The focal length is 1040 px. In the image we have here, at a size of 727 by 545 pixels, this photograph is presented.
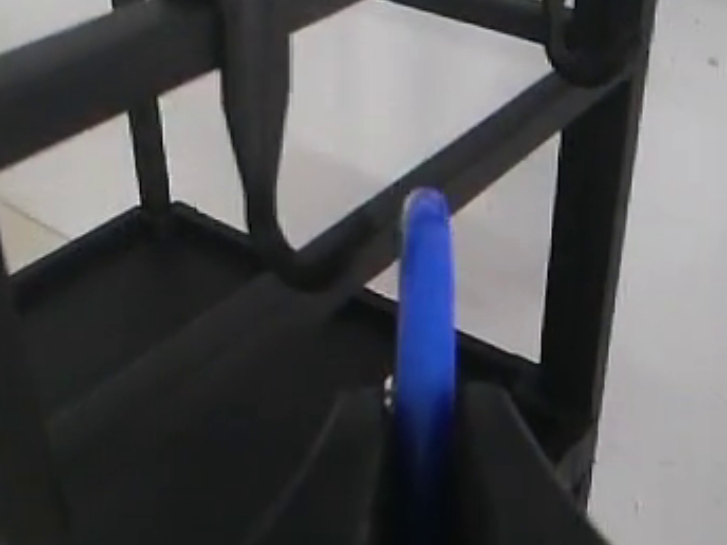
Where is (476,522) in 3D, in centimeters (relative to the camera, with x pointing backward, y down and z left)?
(-8.8, 2.1, -0.9)

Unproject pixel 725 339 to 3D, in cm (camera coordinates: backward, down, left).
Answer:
(-42.4, 2.7, -14.9)

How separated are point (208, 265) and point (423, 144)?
0.377ft

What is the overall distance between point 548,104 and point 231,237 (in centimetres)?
23.8

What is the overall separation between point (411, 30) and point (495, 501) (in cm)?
39.3

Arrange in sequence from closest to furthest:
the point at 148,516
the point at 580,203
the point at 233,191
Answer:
1. the point at 580,203
2. the point at 148,516
3. the point at 233,191

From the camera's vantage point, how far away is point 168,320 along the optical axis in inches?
16.99

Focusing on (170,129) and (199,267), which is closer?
(199,267)

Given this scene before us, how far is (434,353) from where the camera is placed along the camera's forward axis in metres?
0.110

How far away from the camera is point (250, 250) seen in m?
0.458

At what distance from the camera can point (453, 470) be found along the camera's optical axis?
0.324 ft

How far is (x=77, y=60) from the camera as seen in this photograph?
0.447ft

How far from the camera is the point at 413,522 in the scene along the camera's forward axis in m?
0.100

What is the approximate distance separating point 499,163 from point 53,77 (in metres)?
0.126

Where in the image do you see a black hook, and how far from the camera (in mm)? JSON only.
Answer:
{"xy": [269, 165], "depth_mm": 167}

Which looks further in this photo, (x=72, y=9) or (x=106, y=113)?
(x=72, y=9)

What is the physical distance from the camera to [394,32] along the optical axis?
46.8 centimetres

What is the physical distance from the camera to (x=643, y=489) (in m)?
0.498
